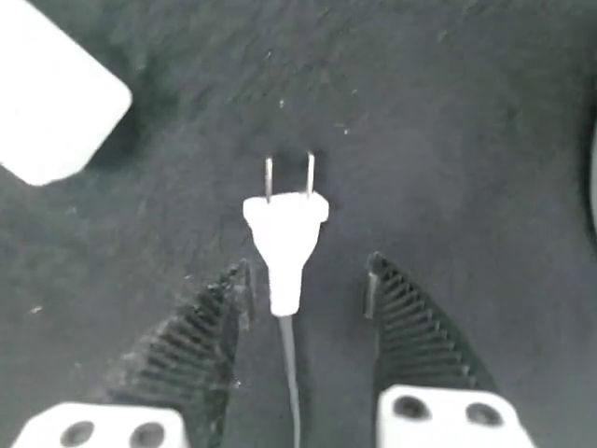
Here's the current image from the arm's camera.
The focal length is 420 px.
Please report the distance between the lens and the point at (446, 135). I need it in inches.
5.3
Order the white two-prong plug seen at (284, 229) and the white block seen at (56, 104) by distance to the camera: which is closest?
white block
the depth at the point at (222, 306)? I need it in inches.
4.2
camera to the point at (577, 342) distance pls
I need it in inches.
6.9
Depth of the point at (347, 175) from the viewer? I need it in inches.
5.2
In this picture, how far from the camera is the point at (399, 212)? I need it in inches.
5.5
